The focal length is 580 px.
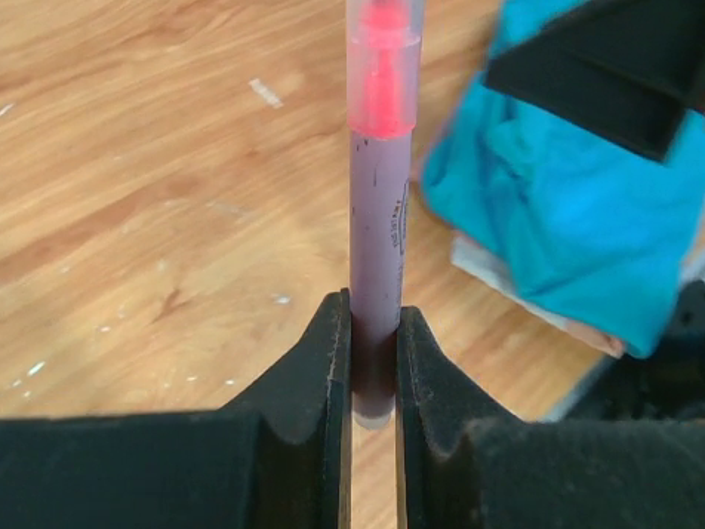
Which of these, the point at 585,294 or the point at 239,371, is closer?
the point at 239,371

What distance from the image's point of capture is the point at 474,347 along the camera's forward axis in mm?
397

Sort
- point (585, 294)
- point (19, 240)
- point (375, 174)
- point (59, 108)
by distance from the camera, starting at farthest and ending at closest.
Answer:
point (585, 294) > point (59, 108) > point (19, 240) > point (375, 174)

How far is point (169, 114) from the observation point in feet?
1.220

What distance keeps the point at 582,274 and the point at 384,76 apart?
0.343 m

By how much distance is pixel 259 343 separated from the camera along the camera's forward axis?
0.352 m

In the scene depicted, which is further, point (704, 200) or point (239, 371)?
point (704, 200)

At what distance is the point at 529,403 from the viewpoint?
0.399m

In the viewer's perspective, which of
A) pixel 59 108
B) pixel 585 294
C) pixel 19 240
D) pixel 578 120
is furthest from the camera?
pixel 585 294

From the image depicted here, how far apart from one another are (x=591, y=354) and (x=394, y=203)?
0.370 meters

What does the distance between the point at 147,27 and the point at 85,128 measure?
0.279 feet

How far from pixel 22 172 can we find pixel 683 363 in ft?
1.414

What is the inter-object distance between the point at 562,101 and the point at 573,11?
0.108 feet

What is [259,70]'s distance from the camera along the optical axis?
1.316 ft

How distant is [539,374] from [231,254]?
0.751 feet

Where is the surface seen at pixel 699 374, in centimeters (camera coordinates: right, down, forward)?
(22.2, 7.0, 36.0)

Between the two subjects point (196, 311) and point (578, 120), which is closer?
point (578, 120)

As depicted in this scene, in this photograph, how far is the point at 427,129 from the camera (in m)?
0.433

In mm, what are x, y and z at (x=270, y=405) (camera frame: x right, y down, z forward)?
(-12, 20, 84)

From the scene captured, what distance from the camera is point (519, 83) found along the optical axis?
0.732 feet

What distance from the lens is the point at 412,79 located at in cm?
9.3

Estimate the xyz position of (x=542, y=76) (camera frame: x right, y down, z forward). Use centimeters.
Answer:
(7.3, -7.3, 21.7)

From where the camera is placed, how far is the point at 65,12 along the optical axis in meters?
0.368
